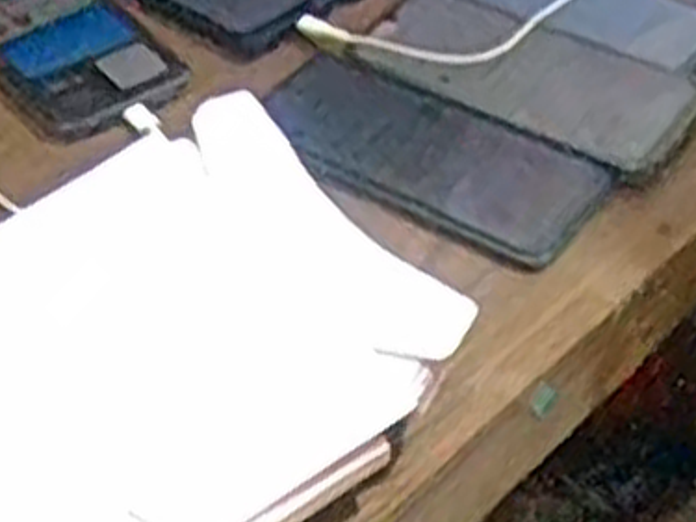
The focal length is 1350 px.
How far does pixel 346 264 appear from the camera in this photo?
51.1 cm

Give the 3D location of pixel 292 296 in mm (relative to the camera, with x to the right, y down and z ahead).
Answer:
(-21, 13, 509)

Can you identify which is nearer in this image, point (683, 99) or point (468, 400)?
point (468, 400)

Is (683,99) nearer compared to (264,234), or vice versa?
(264,234)

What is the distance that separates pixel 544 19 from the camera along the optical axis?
69.3 cm

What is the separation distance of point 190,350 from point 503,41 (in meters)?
0.263

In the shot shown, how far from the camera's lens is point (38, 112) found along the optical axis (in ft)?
2.107

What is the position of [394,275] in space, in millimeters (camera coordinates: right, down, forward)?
(17, 6, 502)

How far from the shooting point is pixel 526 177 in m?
0.605

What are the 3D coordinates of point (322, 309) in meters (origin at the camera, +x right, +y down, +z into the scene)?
(-0.010, 0.018, 0.503)

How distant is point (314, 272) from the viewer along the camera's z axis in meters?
0.513

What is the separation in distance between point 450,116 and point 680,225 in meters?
0.115

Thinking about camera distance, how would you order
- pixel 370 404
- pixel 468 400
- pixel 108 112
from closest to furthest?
pixel 370 404 → pixel 468 400 → pixel 108 112

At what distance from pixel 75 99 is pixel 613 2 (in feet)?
0.925

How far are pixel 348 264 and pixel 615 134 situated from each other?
0.595 feet

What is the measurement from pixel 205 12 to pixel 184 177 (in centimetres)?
18.9

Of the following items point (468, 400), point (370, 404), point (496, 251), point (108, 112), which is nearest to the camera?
point (370, 404)

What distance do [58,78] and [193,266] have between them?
17.6 centimetres

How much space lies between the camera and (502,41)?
0.678 meters

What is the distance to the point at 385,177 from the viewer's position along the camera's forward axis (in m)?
0.604

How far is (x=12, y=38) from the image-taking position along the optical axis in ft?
2.211

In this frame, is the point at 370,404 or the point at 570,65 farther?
the point at 570,65

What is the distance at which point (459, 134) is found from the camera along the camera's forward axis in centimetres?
62.4
